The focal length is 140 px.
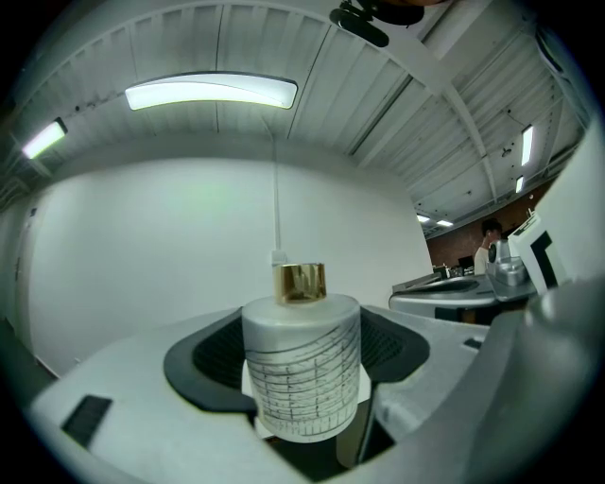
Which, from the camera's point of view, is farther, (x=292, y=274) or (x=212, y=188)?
(x=212, y=188)

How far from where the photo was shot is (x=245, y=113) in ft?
3.059

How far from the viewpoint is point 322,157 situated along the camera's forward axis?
1346mm

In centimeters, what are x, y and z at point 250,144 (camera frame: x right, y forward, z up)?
(-46.3, 109.1, 87.1)

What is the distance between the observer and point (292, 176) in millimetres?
1122

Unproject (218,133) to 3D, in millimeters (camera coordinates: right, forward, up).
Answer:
(-771, 1016, 992)

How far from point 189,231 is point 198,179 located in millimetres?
404

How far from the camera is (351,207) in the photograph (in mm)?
1241

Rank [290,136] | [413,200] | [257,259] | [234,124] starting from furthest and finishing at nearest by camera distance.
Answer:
[413,200], [290,136], [234,124], [257,259]

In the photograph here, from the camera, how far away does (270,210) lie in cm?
96.0

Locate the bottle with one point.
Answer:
(303, 364)

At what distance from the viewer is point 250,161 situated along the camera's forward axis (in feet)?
3.388

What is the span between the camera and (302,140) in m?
1.319

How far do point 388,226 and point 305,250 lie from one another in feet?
3.281

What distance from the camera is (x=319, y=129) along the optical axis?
3.976 ft

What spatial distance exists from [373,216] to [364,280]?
66.0 centimetres

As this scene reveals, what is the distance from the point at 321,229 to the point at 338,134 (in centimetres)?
108.2

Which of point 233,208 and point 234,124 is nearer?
point 233,208
